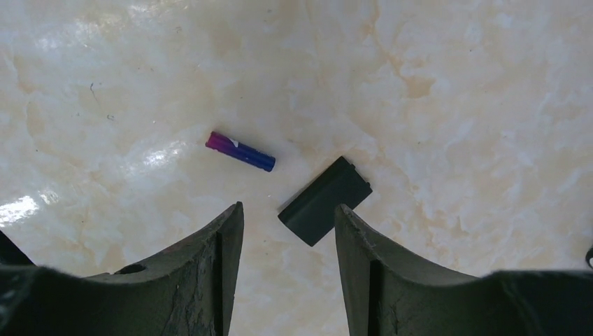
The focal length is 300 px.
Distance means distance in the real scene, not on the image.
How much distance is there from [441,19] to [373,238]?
0.15m

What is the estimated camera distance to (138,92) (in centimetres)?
16.5

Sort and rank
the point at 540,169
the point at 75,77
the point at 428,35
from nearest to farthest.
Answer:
the point at 75,77, the point at 428,35, the point at 540,169

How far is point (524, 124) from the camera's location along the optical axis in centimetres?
22.9

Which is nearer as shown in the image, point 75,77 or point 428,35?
point 75,77

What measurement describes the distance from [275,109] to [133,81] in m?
0.08

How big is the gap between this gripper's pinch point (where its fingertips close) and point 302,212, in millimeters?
65

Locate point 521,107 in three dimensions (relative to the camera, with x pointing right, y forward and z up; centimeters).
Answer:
(16.6, 22.1, 4.6)

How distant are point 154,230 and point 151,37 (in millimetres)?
122

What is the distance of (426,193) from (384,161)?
5.1cm

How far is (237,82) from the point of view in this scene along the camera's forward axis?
0.17 meters

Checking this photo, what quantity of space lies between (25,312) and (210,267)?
5.8 centimetres

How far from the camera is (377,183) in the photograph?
0.737ft

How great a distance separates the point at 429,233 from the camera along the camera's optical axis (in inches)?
10.17

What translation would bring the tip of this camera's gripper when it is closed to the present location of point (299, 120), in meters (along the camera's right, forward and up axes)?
(0.006, 0.042, 0.052)

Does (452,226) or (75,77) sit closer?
(75,77)

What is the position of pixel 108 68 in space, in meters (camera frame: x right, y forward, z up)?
(-0.099, 0.158, 0.054)

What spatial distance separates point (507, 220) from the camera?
27.2 cm

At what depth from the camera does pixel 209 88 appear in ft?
0.56

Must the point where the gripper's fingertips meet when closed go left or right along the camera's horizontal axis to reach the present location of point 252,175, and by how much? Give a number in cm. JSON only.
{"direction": "left", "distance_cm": 2.5}

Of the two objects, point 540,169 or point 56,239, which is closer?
point 56,239

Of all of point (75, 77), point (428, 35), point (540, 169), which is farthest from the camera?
point (540, 169)

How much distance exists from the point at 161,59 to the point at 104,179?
8.1 cm

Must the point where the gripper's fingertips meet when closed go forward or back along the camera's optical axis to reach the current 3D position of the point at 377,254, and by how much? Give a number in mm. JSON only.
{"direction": "back", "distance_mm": 62}

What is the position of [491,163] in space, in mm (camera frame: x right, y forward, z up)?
(155, 239, 5)

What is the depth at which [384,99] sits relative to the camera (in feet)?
0.65

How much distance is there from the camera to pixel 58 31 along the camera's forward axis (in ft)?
0.48
